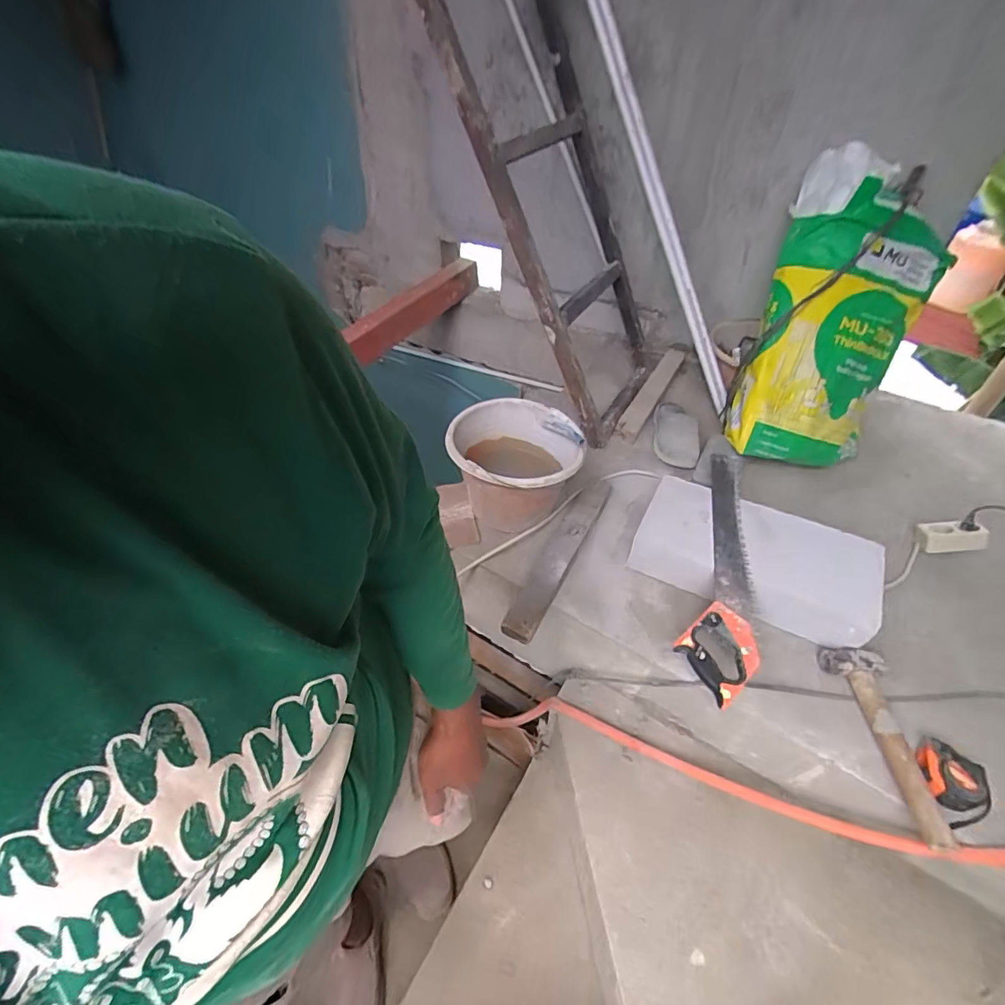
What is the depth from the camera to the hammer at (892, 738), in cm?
76.9
